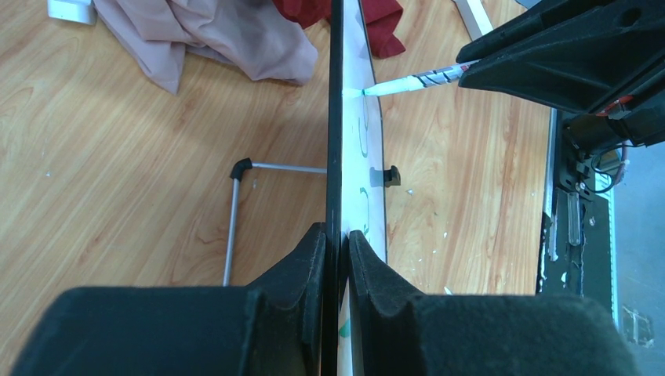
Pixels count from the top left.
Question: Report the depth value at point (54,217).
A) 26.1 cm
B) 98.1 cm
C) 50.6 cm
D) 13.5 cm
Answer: A

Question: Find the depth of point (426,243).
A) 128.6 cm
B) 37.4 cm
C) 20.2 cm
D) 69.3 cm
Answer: B

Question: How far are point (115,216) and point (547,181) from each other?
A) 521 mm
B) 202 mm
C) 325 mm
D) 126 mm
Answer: A

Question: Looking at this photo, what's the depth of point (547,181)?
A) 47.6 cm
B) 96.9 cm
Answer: A

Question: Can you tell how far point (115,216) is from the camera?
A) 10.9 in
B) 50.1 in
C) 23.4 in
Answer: A

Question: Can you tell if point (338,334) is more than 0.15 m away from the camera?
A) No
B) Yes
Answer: A

